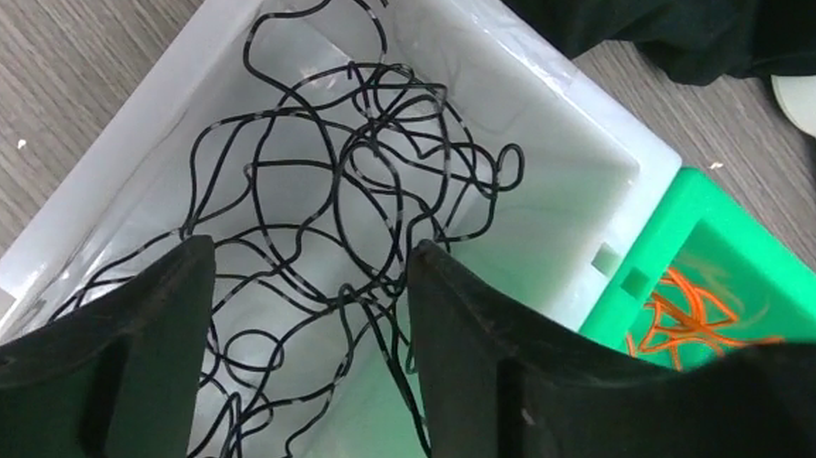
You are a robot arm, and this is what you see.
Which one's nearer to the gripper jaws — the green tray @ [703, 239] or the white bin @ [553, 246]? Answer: the white bin
